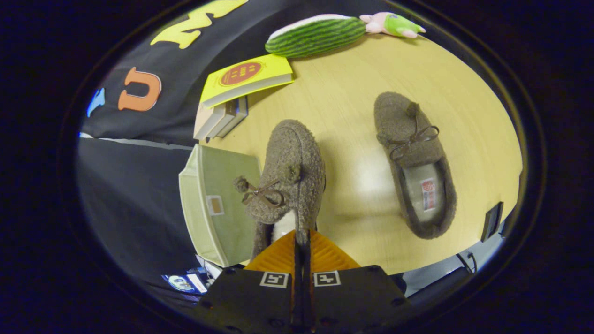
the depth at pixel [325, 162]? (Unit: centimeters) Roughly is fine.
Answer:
28 centimeters
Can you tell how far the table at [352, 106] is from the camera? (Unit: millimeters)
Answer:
255 millimeters
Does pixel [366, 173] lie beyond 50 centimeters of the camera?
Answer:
no
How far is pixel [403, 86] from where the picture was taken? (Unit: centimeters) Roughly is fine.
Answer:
19 centimeters
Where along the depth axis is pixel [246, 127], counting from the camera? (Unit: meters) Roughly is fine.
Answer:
0.45 meters
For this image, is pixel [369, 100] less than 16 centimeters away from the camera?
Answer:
no
